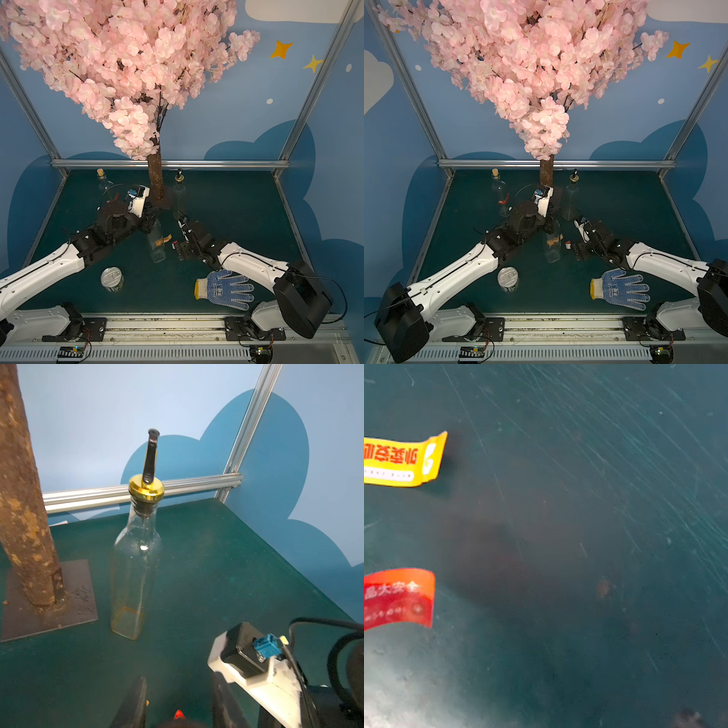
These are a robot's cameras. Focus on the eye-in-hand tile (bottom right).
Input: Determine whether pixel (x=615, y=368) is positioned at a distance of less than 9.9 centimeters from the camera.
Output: No.
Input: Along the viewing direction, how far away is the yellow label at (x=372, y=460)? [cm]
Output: ~18.1 centimeters.
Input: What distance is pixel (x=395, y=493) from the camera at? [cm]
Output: ~18.1 centimeters.
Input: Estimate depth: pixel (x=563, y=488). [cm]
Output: ~19.1 centimeters.
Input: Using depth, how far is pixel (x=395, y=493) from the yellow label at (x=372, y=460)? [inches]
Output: ~0.8 inches.
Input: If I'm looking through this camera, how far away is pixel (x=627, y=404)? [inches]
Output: ~7.9 inches.
